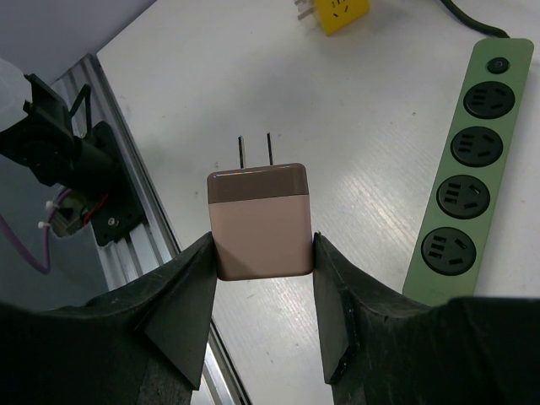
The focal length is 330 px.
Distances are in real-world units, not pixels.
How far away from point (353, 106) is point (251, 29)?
21.1 centimetres

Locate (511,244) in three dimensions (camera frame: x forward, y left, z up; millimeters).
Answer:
(257, -184, -34)

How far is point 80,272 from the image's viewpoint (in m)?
0.414

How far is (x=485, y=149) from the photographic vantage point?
259 mm

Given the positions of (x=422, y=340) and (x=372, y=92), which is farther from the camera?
(x=372, y=92)

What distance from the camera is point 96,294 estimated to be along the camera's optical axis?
39.2cm

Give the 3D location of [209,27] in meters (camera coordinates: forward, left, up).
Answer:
(0.501, 0.102, 0.264)

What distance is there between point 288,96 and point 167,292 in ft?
1.135

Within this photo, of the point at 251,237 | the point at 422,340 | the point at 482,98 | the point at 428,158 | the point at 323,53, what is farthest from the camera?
the point at 323,53

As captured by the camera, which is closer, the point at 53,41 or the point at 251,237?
the point at 251,237

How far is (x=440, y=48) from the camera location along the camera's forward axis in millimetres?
342

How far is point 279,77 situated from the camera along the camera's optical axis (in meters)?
0.411

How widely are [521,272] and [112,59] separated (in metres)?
0.647

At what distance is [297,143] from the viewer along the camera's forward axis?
14.39 inches

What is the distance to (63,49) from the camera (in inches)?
22.84

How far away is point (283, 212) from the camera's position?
0.428 ft

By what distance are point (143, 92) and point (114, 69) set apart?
105 mm
